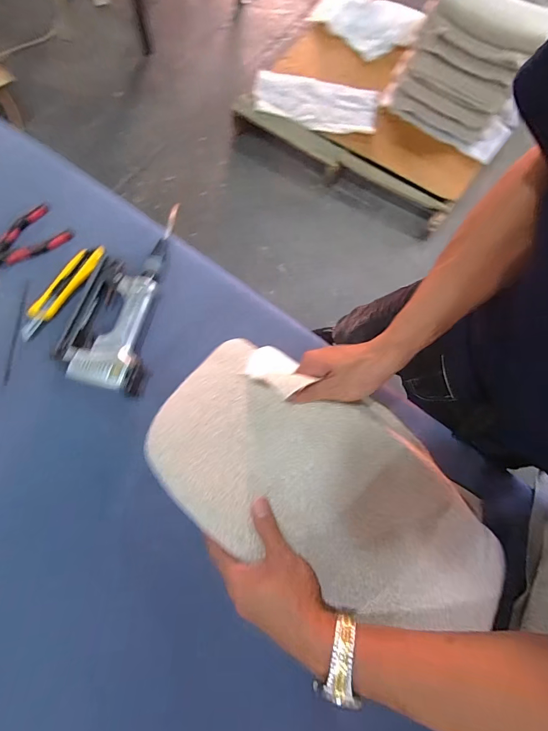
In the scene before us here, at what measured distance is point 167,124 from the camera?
162.8 cm

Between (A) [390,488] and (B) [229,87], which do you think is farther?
(B) [229,87]

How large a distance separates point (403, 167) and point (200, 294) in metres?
1.41

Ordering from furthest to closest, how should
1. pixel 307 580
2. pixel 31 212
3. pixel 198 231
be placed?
pixel 198 231, pixel 31 212, pixel 307 580

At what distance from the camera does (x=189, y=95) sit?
1.70 meters

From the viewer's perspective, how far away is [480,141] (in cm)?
148.4

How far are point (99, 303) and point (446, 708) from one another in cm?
57.0

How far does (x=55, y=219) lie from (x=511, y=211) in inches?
24.62

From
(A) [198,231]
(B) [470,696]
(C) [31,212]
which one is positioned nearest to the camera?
(B) [470,696]

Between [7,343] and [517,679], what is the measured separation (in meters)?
0.67

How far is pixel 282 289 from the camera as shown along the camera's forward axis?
141.1cm

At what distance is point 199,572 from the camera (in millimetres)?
725

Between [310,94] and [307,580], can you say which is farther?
[310,94]

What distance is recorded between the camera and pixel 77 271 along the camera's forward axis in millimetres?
526

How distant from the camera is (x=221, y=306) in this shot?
0.56 meters

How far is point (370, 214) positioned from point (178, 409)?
4.691ft

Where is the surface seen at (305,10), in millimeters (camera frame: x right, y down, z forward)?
(168, -1937, 1889)

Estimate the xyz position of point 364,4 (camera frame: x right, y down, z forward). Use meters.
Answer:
(0.425, -1.720, 1.665)

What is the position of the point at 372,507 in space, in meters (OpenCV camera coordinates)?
(0.106, 0.156, 0.401)

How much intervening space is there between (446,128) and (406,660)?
1.78m

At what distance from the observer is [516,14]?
1.21 m

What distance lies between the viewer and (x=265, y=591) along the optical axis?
1.084 ft

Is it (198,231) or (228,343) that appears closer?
(228,343)
